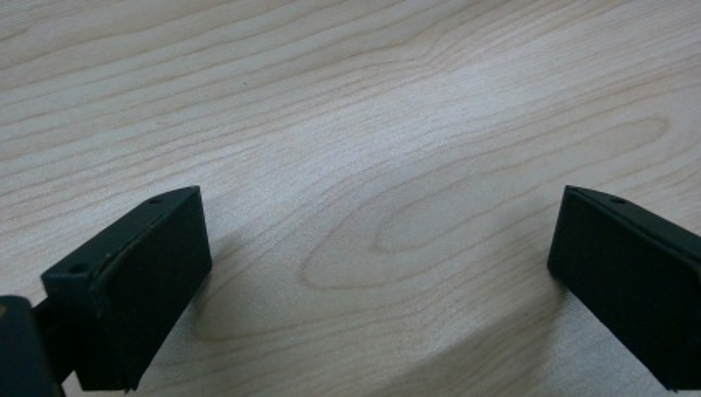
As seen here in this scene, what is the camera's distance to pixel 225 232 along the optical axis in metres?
0.077

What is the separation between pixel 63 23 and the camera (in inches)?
4.04

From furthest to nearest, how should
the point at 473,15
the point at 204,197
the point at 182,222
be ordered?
the point at 473,15
the point at 204,197
the point at 182,222

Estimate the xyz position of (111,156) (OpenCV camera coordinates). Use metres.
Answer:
(-0.057, -0.010, 0.084)

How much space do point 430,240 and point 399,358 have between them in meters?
0.024

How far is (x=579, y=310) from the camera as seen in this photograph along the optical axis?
70mm

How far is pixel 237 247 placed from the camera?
0.247 feet

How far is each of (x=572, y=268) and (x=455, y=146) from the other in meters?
0.036

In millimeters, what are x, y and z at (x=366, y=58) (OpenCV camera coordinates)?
(4, -38, 98)

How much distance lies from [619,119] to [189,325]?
11.0 cm

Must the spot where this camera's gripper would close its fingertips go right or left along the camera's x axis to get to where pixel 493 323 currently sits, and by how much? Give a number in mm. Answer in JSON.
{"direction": "right", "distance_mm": 18}

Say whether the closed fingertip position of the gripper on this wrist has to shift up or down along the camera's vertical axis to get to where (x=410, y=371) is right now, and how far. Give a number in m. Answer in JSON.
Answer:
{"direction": "down", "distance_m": 0.024}

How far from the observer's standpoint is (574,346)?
68 mm

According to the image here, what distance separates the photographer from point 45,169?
83 millimetres

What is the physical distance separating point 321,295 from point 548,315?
4.5 cm

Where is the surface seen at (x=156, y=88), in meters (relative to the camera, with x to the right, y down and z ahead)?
(-0.051, -0.029, 0.093)

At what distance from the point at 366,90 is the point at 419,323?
0.058m

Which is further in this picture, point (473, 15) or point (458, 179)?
point (473, 15)

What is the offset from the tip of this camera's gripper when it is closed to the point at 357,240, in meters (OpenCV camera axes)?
(-0.008, 0.001, -0.037)

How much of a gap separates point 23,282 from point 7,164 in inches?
1.21

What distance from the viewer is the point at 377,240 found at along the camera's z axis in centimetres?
7.6

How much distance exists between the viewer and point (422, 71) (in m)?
0.096

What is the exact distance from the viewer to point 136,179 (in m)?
0.082

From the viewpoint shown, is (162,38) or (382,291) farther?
(162,38)

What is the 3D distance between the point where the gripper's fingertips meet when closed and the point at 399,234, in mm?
37

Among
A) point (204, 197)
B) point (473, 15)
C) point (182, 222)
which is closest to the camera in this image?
point (182, 222)

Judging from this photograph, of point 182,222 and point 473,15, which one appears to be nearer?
point 182,222
